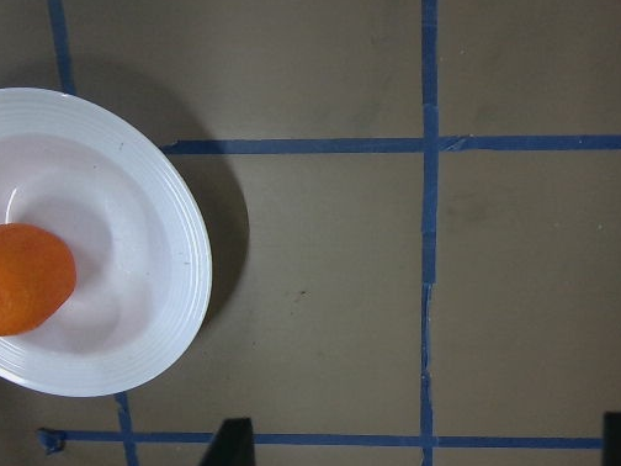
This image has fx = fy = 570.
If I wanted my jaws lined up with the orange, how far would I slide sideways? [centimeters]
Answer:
Left by 24.5 centimeters.
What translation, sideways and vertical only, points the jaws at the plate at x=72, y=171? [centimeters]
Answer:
Left by 22.8 centimeters; up by 7.1 centimeters.
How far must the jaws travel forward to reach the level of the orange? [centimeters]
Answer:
Around 21.8 centimeters.
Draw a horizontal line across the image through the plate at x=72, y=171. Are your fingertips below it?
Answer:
Yes.
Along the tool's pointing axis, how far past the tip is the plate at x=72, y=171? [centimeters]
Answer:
Around 24.2 centimeters.
